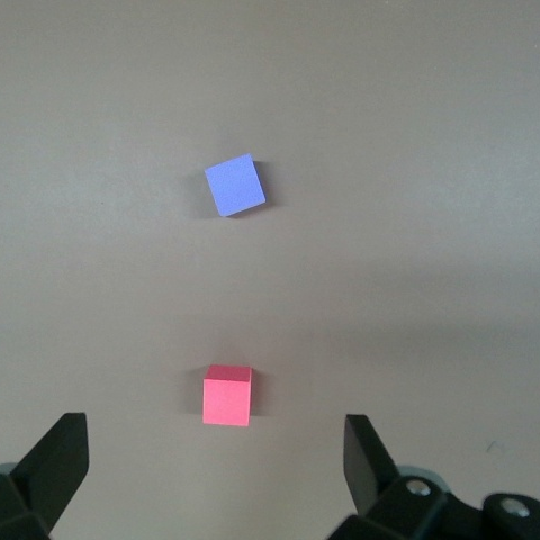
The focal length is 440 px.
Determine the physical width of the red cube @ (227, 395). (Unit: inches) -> 2.5 inches.
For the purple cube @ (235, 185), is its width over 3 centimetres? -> Yes.
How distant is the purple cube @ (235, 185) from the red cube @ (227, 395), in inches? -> 10.7 inches.
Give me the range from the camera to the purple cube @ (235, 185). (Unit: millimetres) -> 540 millimetres.
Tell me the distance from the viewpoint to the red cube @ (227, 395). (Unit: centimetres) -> 57.5 centimetres.
